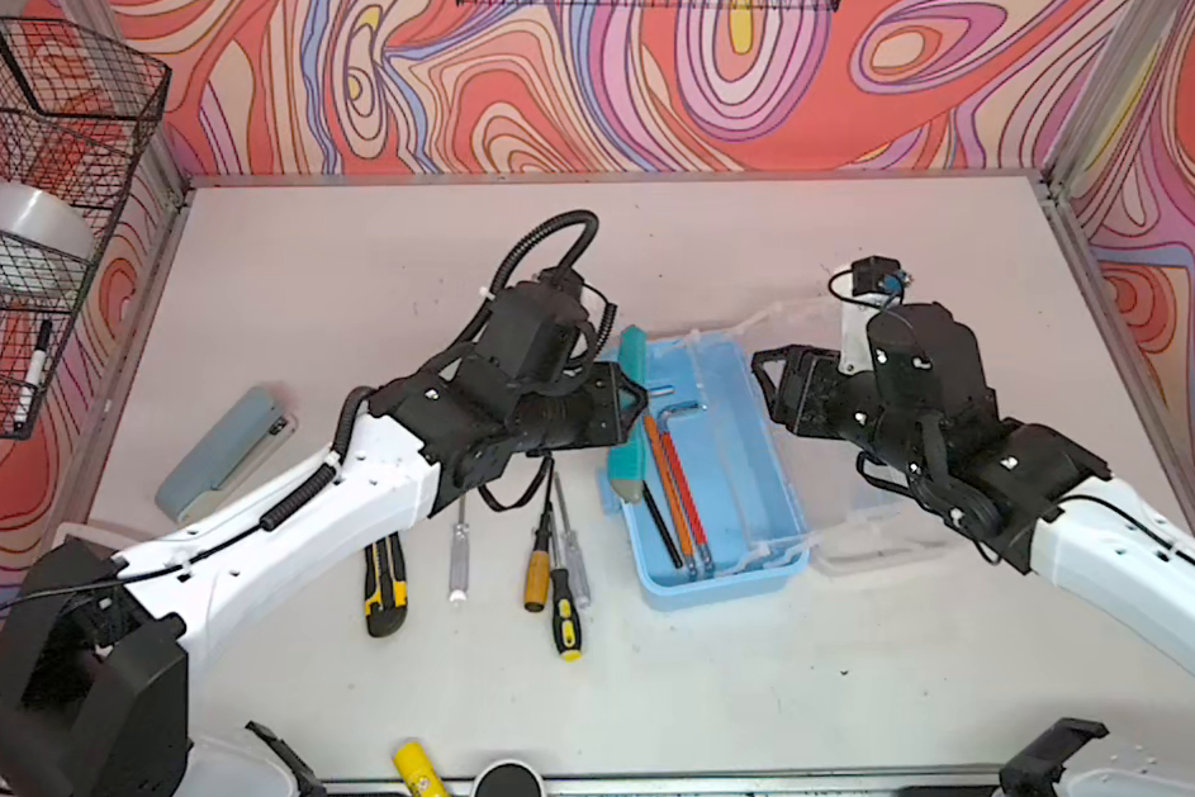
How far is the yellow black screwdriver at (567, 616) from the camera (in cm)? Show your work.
True span ≈ 8.2 cm
Endpoints: (567, 569), (567, 663)
Apparent span = 663 − 569 = 94 px
Focal length ≈ 930 px
Depth = focal length × true span / apparent span = 930 × 8.2 / 94 = 81.1 cm
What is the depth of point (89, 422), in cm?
105.2
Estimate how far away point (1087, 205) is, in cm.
123.5
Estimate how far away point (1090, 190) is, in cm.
123.5
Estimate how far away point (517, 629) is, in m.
0.85
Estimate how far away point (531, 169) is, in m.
1.27
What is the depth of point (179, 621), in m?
0.43
